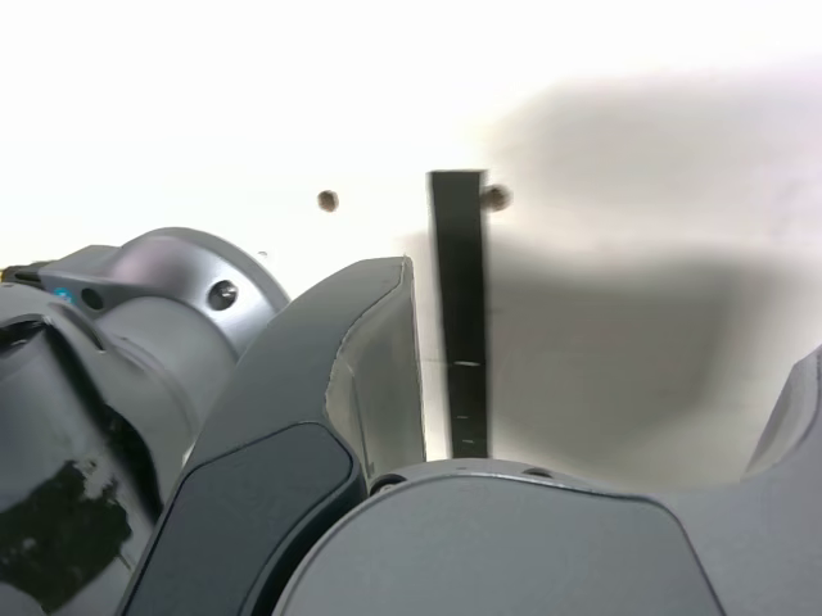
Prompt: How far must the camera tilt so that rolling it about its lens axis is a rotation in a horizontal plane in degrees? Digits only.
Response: 34

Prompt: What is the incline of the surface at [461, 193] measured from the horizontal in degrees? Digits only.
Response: 0

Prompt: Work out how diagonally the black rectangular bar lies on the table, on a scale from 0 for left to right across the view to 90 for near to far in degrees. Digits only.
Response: 85

